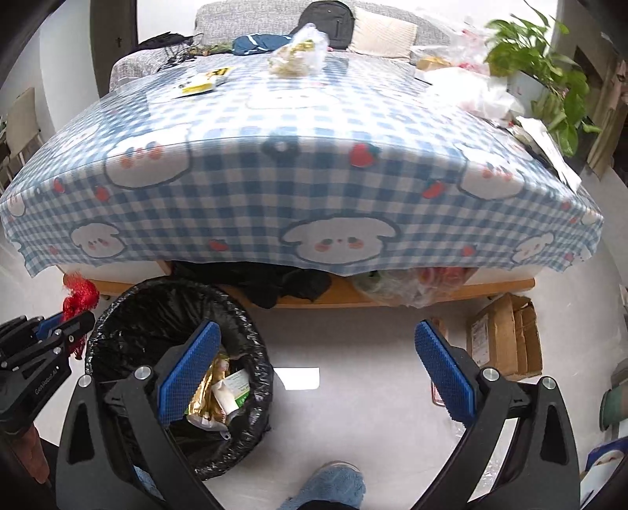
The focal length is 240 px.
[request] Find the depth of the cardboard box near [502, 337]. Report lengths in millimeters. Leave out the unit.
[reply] 398
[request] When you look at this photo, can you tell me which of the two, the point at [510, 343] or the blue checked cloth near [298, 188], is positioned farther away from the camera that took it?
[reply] point at [510, 343]
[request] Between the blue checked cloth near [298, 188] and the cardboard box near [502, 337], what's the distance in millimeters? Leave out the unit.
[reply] 522
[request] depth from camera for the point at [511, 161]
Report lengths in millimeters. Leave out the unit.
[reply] 216
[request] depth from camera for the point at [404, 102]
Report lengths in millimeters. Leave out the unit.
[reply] 270
